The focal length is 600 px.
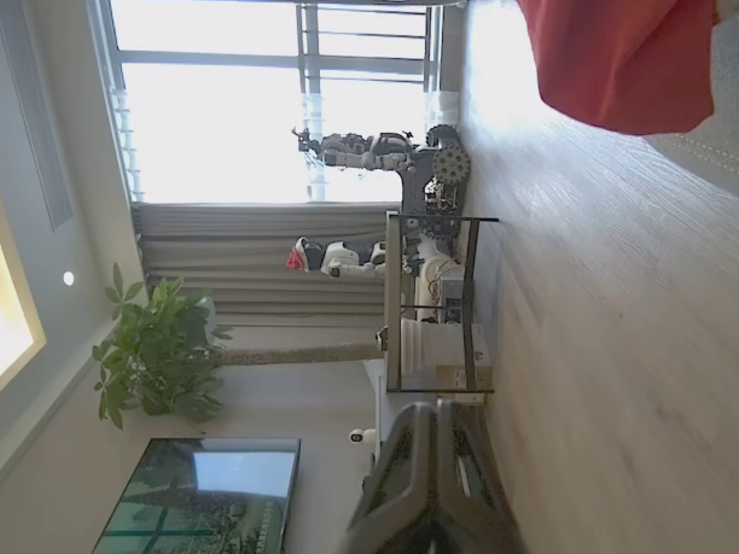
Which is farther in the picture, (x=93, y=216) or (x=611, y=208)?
(x=93, y=216)

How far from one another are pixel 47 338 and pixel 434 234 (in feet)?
7.614

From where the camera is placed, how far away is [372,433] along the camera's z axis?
9.245 feet

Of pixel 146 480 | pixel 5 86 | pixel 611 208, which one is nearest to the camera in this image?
pixel 611 208

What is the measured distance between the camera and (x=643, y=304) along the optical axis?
3.525 ft

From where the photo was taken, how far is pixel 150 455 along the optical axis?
288.5 centimetres

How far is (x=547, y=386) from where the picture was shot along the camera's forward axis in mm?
1720

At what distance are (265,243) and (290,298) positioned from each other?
1.300 ft

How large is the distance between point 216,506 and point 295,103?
248.6cm

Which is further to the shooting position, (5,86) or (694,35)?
(5,86)

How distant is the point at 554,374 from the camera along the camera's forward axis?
1.642 meters

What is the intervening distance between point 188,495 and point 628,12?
9.006 feet

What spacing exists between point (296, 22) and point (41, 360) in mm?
2456

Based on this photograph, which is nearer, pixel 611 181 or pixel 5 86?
pixel 611 181

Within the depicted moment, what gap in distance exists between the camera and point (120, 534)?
97.11 inches

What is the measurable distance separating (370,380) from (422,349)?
2.778ft

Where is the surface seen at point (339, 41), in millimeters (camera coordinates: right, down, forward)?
(-168, -1430, 3815)

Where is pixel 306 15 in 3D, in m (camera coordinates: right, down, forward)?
(-0.364, -1.551, 3.745)

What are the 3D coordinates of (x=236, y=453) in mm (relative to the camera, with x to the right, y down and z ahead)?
(-622, 836, 2844)

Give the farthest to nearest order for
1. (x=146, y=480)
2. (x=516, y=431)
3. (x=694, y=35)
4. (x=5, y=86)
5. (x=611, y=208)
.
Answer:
(x=5, y=86), (x=146, y=480), (x=516, y=431), (x=611, y=208), (x=694, y=35)

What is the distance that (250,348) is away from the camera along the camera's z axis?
339.1cm

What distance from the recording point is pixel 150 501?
2.617 m

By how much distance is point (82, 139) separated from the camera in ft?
12.745
